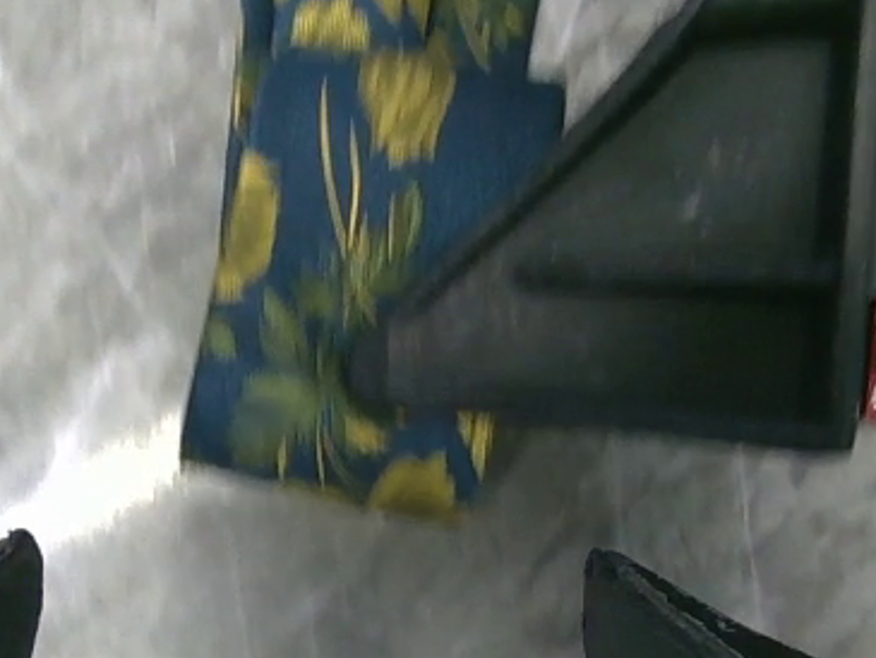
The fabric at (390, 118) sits 7.7 cm from the gripper's fingertips.
